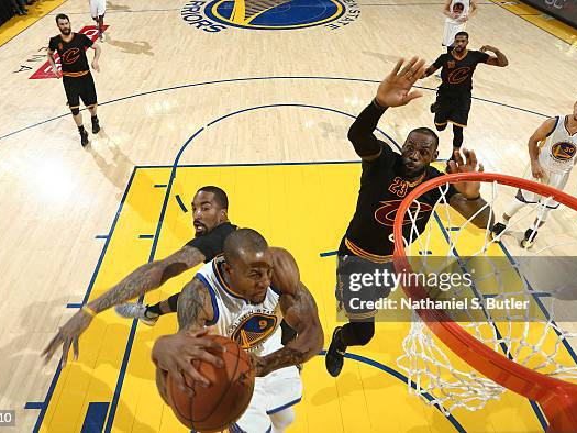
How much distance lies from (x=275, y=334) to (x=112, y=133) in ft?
17.9

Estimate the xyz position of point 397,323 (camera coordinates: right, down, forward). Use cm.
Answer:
(103, 102, 402)

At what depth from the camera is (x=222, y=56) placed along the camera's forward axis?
9.82 metres

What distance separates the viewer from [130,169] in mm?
6010

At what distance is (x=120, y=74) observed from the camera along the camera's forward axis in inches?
350

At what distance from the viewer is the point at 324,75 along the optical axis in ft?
29.0

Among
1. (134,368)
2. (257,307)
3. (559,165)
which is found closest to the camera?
(257,307)

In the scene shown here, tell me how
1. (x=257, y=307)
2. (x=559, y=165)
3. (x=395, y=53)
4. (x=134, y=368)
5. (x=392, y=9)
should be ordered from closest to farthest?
(x=257, y=307) → (x=134, y=368) → (x=559, y=165) → (x=395, y=53) → (x=392, y=9)

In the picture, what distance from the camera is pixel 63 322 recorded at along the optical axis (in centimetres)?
395

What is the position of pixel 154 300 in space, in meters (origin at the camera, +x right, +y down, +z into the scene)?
(-1.33, 0.83, 4.10)

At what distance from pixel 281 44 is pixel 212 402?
10050 mm

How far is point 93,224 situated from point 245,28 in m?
8.54

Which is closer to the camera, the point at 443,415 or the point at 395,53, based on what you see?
the point at 443,415

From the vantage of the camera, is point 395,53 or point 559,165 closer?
point 559,165

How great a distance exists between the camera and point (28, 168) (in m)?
6.04

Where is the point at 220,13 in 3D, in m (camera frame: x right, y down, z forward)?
(-2.08, -6.17, 12.68)

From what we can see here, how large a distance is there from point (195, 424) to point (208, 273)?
2.50ft

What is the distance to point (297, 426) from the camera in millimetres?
3213

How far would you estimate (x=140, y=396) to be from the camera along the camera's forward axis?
11.1 feet

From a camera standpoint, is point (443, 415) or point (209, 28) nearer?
point (443, 415)

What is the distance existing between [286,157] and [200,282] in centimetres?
419

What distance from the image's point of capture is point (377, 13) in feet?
41.4

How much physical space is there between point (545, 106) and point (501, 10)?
274 inches
